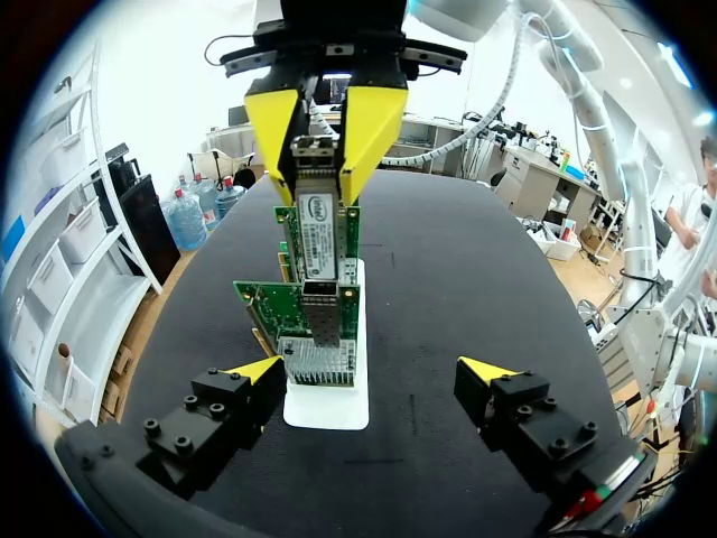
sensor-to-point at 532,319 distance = 11.2 inches
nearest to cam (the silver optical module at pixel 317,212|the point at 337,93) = the silver optical module at pixel 317,212
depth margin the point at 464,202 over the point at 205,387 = 18.8 inches
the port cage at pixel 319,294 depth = 4.0 inches
